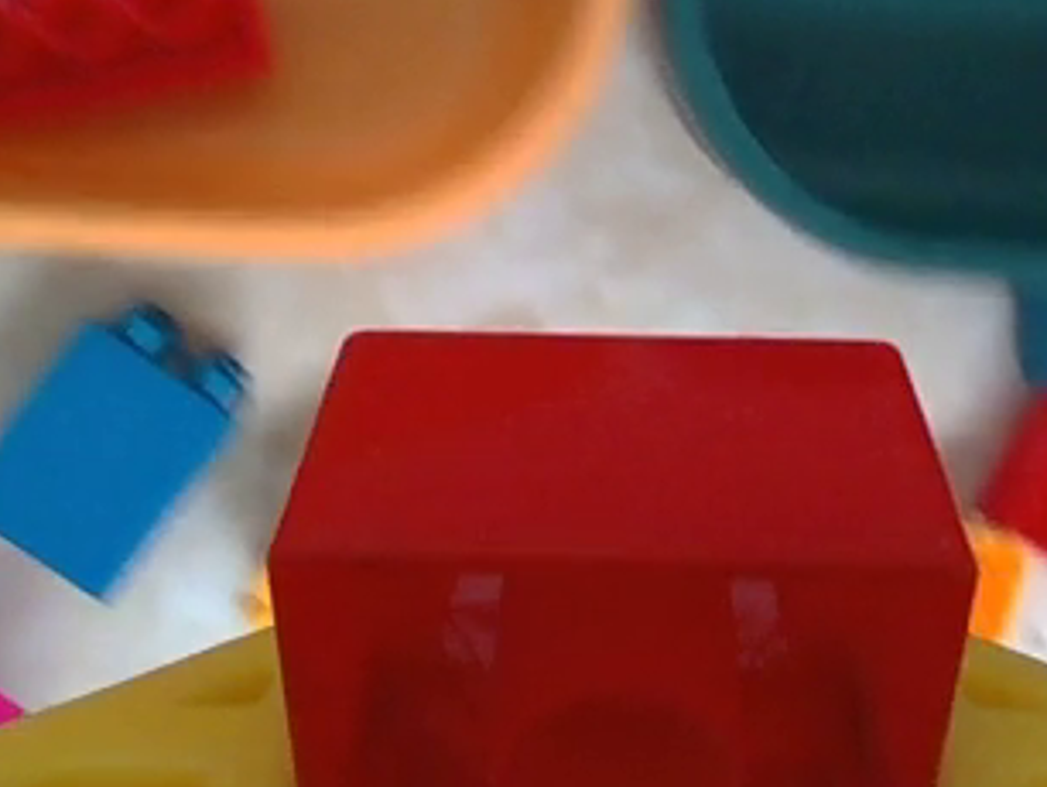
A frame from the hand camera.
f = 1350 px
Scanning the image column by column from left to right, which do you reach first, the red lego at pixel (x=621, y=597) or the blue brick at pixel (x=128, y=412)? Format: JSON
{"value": "the blue brick"}

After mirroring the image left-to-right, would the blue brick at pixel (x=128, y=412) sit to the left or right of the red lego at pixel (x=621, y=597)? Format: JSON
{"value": "right"}

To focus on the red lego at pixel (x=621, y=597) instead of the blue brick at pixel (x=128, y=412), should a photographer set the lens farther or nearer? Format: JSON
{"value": "nearer"}

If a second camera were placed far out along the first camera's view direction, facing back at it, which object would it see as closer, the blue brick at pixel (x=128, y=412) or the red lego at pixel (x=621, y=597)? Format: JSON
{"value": "the blue brick"}

